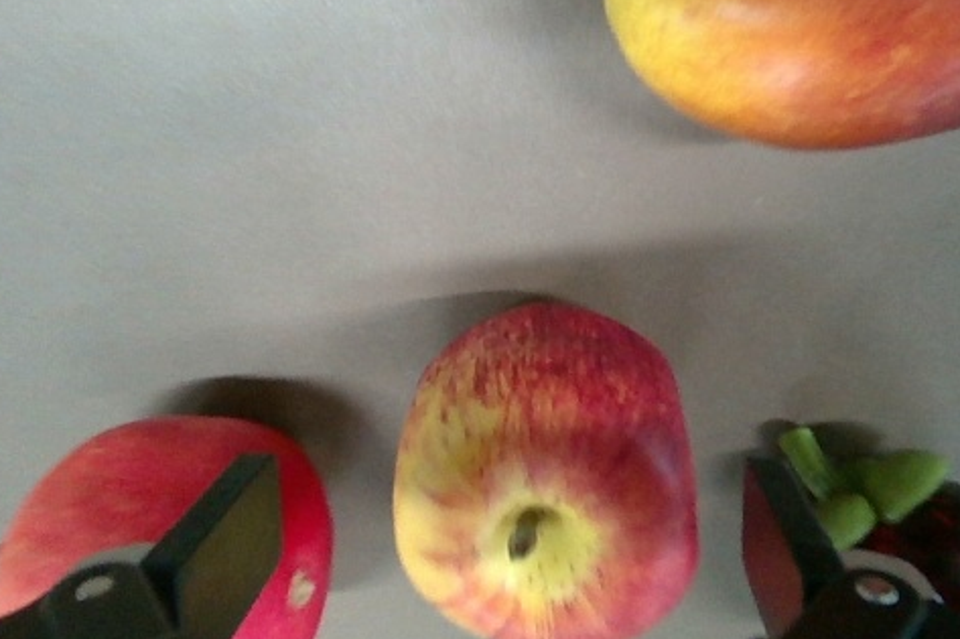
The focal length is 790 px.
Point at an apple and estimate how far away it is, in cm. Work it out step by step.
Position in the image: (544, 477)
Opposite edges: (394, 477), (695, 477)
Size in the image = 695 − 394 = 301 px
Physical size ≈ 6.4 cm
Distance from the camera = focal length × physical size / size in the image = 790 × 6.4 / 301 = 16.8 cm
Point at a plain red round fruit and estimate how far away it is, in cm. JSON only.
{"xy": [126, 512], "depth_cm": 17.9}
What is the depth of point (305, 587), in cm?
19.2
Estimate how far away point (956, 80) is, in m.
0.140
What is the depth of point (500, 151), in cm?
20.4
